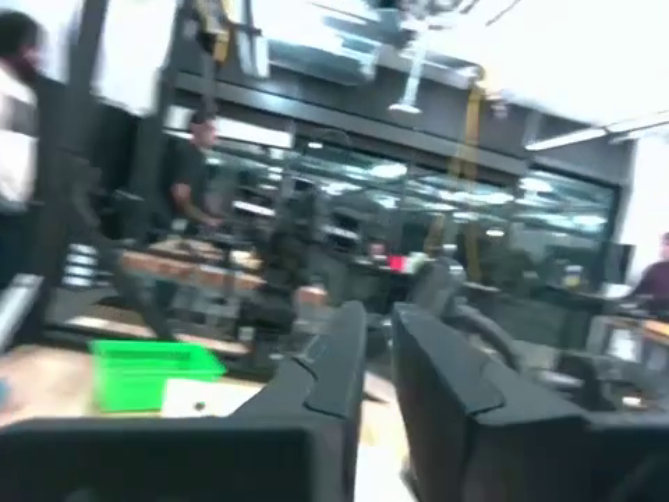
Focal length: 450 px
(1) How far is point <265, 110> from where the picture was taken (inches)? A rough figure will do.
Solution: 165
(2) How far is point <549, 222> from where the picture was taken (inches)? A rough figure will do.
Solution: 178
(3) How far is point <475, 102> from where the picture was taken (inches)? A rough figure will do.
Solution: 176
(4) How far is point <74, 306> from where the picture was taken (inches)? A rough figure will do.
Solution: 34
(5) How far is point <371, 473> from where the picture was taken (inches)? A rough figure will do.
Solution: 20
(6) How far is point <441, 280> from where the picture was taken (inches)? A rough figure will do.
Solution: 19
